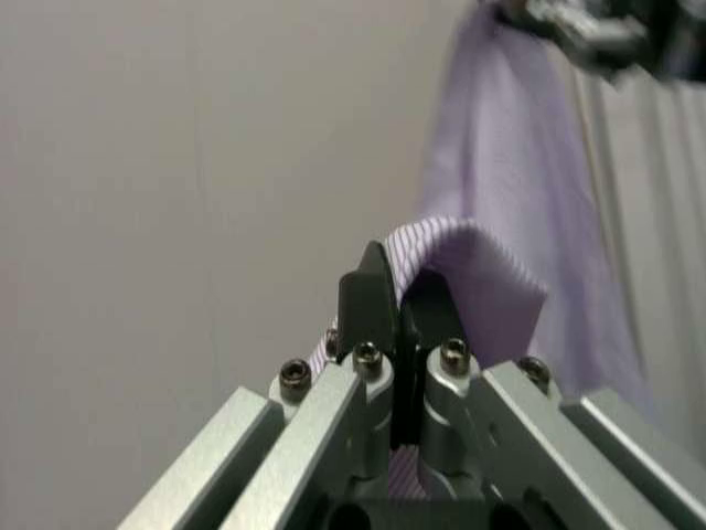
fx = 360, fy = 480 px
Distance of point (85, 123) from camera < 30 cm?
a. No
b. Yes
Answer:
a
